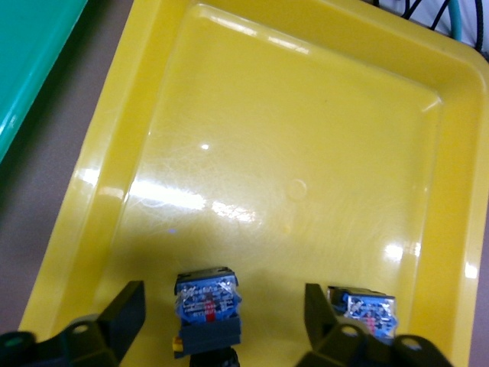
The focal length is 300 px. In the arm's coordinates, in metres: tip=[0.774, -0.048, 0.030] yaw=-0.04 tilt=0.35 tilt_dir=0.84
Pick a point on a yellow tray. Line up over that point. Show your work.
Yellow tray: pixel (289, 143)
Spot straight below the gripper: (226, 292)
Offset right in the picture ≈ 0.050 m
Offset up in the picture ≈ 0.095 m
Picture right, in the arm's axes = (cos(yaw), sin(yaw)) = (cos(-0.04), sin(-0.04)) = (0.999, -0.040)
Picture up, in the arm's axes = (-sin(yaw), cos(yaw)) = (0.040, 0.999)
Move = offset right × picture right + offset up × picture up = 0.050 × (0.999, -0.040) + 0.095 × (0.040, 0.999) = (0.054, 0.093) m
New position = tip + move = (0.774, -0.048) + (0.054, 0.093) = (0.828, 0.045) m
Distance to move = √(0.054² + 0.093²) = 0.108 m
Lined up before moving (within 0.02 m)? 0.108 ≥ 0.02, so no
